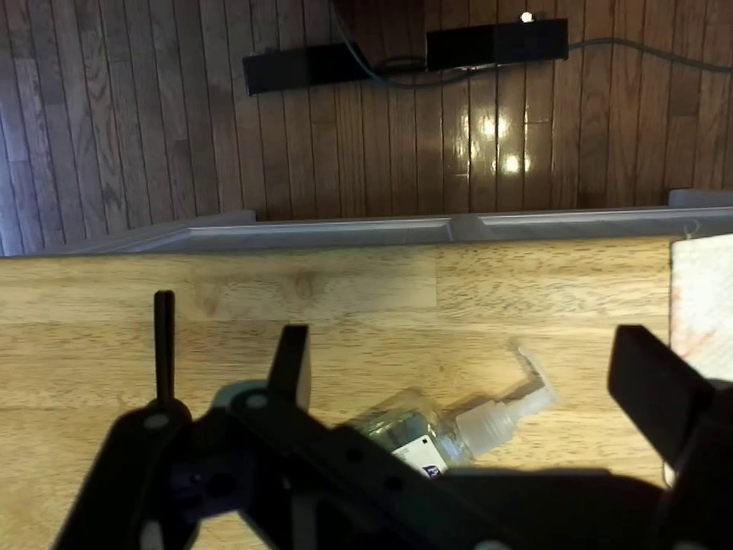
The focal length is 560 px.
Along the viewing direction, how far away is the spot at 343,381 (millimetres)? Tell me briefly. Answer: Roughly 382 mm from the viewpoint.
From the camera's point of view, is the spot at 29,510 or the spot at 358,522 farther away? Tell me briefly. Answer: The spot at 29,510, I'd say.
Using depth, how far is the spot at 660,145 from the spot at 29,510 (millimetres)? Tell me briefly. Answer: 1241 mm
how about the spot at 553,275, is it farther than 830 mm from the camera
(yes/no) Answer: no
Tell me how far it is between the spot at 695,338 and the spot at 358,522. Use millimetres. Tell me briefly. Answer: Somewhere around 335 mm.
Is the camera closer to the spot at 207,404 than to the spot at 660,145? (yes/no) Answer: yes
Estimate the camera's range to the spot at 695,338. Use millimetres. Tell me briefly. Answer: 348 mm.
